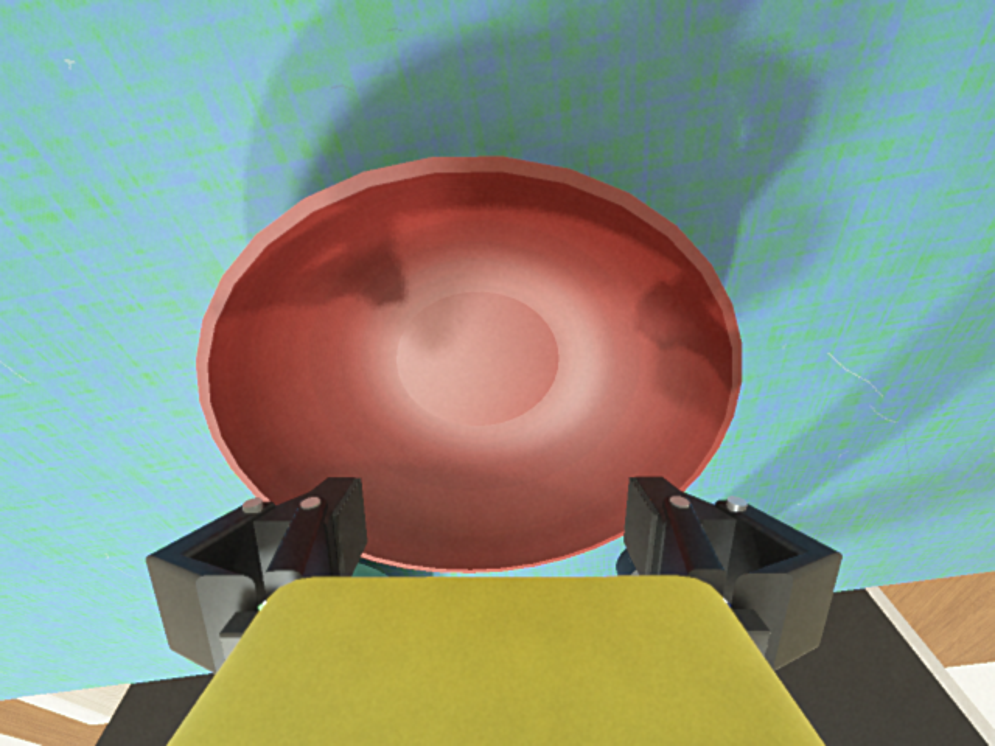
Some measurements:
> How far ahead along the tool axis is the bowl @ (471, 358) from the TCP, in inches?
2.2 inches forward.
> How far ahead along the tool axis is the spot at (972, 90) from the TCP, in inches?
1.3 inches forward.
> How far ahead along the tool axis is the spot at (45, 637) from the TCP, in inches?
5.4 inches forward.
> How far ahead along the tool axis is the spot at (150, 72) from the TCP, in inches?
0.9 inches forward.
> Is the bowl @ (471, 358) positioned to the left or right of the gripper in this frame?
Should be left.
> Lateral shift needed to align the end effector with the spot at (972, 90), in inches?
Looks like 6.0 inches right.
